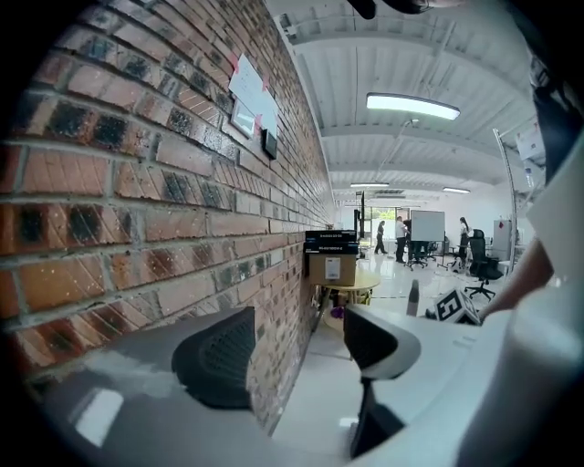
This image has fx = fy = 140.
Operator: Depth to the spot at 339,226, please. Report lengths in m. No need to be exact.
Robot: 2.98 m.
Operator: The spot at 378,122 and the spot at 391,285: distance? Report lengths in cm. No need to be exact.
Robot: 289 cm.
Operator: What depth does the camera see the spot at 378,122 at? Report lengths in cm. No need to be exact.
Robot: 166 cm.
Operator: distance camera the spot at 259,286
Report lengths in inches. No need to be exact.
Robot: 17 in.
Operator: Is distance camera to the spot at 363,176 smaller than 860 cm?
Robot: Yep.
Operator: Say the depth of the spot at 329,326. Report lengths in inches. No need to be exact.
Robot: 42 in.
